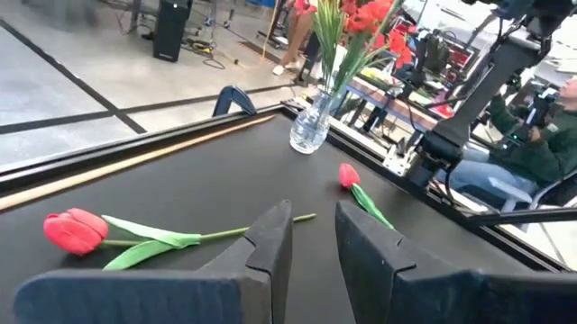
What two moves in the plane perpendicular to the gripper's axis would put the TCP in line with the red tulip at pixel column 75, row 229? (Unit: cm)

19.6 left, 8.3 down

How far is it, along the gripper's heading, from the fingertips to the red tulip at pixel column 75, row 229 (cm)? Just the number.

11.8

